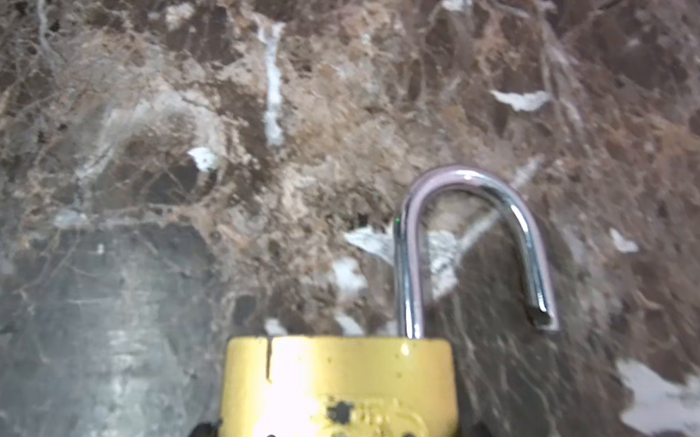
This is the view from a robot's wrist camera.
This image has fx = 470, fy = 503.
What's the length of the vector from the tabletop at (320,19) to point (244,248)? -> About 7.4 cm
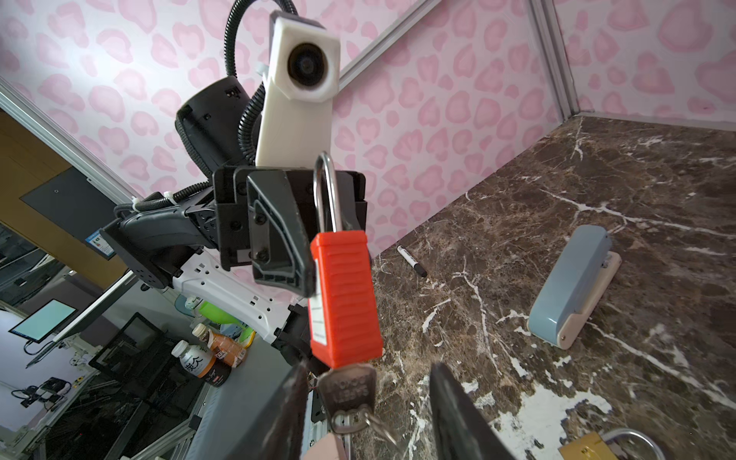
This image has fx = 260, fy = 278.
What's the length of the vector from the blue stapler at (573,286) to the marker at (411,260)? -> About 32.9 cm
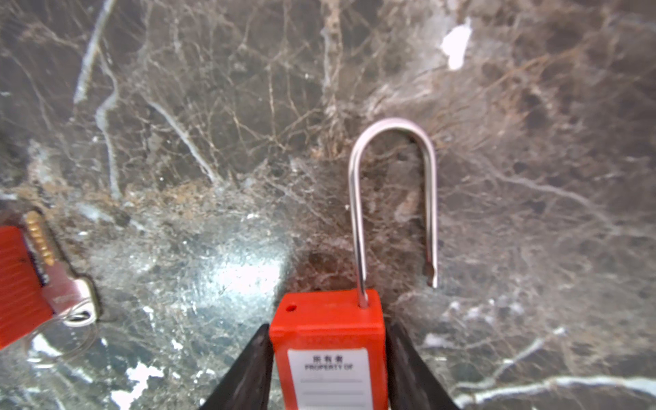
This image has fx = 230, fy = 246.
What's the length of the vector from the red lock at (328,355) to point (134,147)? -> About 10.1 cm
